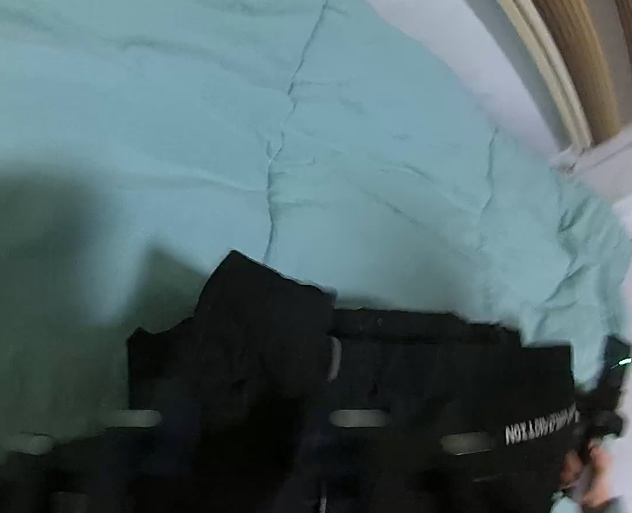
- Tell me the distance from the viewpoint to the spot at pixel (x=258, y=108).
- 22.2 centimeters.
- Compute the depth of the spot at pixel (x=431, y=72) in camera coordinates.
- 45.4 centimeters.
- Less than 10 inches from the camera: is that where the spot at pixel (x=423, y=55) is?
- No.
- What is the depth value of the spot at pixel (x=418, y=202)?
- 37.4 centimeters.
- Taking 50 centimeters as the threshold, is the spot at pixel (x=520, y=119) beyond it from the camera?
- Yes.
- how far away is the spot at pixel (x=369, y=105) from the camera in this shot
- 36.0 centimeters.
